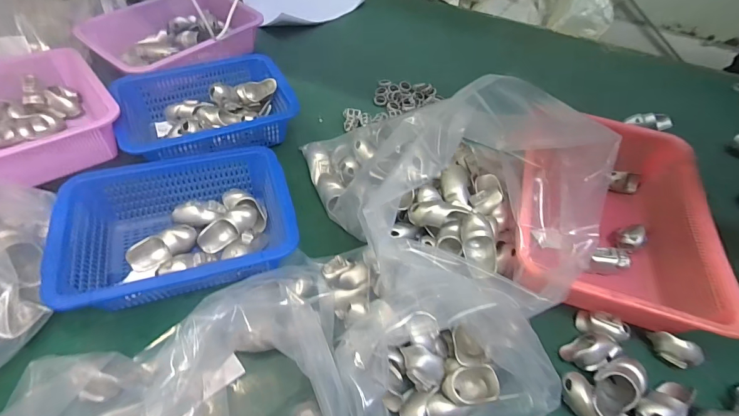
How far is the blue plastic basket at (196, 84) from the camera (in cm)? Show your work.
Edge pixels: (114, 127), (299, 105)
Actual size: about 31.2 cm
Apparent size = sqrt((299 - 114)^2 + (127 - 105)^2) = 186 px
Focal length: about 380 px
Depth = focal length * actual size / apparent size = 380 * 31.2 / 186 = 63.7 cm
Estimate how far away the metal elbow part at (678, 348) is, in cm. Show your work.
Edge pixels: (646, 335), (704, 358)
Actual size: about 7.9 cm
Apparent size = sqrt((704 - 646)^2 + (358 - 335)^2) = 62 px
Depth = focal length * actual size / apparent size = 380 * 7.9 / 62 = 48.4 cm
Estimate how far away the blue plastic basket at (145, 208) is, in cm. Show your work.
Edge pixels: (43, 254), (296, 216)
Actual size: about 33.7 cm
Apparent size = sqrt((296 - 43)^2 + (254 - 216)^2) = 256 px
Depth = focal length * actual size / apparent size = 380 * 33.7 / 256 = 50.0 cm
